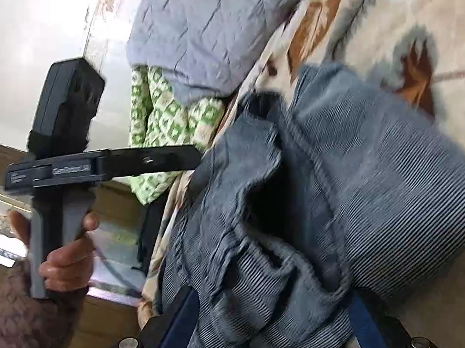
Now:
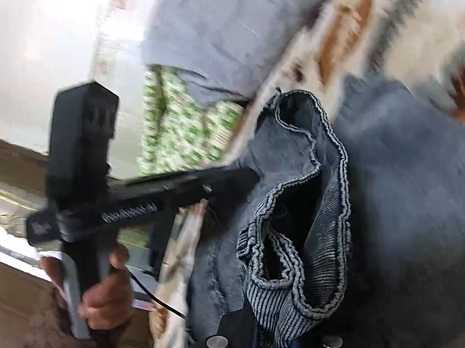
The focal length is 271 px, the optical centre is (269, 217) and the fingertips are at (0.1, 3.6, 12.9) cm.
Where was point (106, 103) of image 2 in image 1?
[92, 81]
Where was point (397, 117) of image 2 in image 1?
[340, 99]
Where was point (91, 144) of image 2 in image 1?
[74, 114]
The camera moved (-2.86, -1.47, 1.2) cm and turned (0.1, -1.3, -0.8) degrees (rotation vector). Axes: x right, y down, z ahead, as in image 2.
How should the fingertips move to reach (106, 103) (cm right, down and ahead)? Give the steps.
In image 1: (92, 81)
Lens distortion: too large to triangulate
Depth ~ 17.2 cm
Right of the camera ~ -13.0 cm
Down from the camera ~ -9.1 cm
From the fingertips = (right, down, depth) - fingertips = (-13.0, -9.1, 17.2) - (0.1, 3.6, 12.9) = (-13.1, -12.7, 4.3) cm
Between the fingers? no
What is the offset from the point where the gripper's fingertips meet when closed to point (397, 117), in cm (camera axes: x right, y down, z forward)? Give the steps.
In image 1: (340, 99)
Lens distortion: too large to triangulate
Depth ~ 14.1 cm
Right of the camera ~ 7.6 cm
Down from the camera ~ -6.0 cm
From the fingertips = (right, down, depth) - fingertips = (7.6, -6.0, 14.1) - (0.1, 3.6, 12.9) = (7.5, -9.6, 1.2) cm
Between the fingers? no
